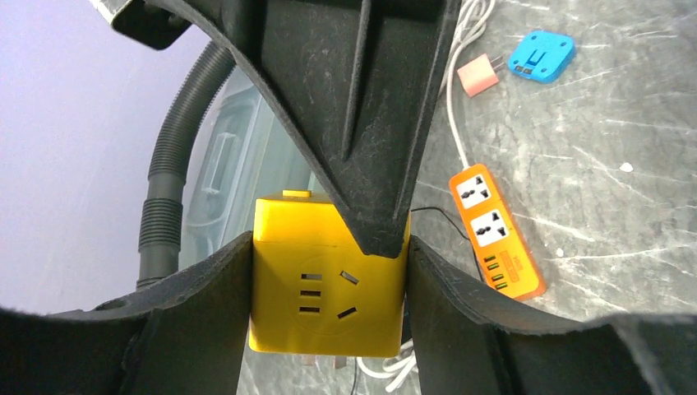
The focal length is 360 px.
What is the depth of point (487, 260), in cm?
38.6
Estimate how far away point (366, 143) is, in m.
0.11
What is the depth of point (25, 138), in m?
0.48
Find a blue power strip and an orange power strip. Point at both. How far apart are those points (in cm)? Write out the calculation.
Blue power strip: at (541, 58), depth: about 43.4 cm
Orange power strip: at (504, 259), depth: about 37.5 cm
Gap across the image: about 24.9 cm
Depth gap = 43.4 - 37.5 = 5.9 cm
Distance = sqrt(gap across the image^2 + depth gap^2) = sqrt(24.9^2 + 5.9^2) = 25.6 cm
